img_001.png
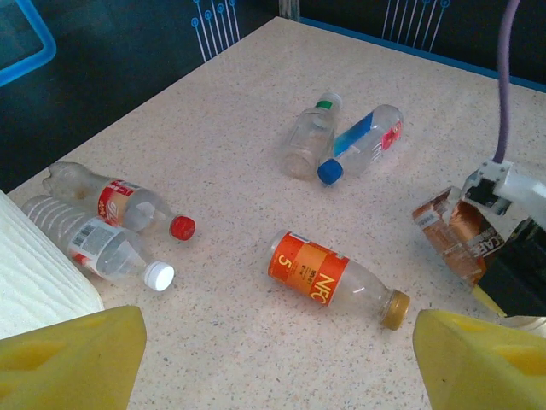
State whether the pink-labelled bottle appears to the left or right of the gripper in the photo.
left
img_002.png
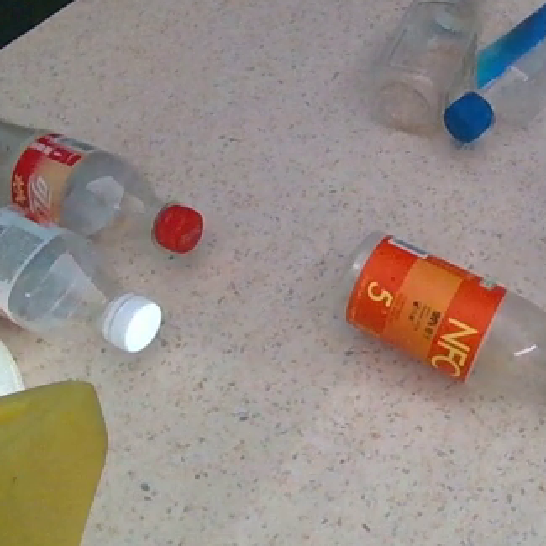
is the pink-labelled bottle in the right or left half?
left
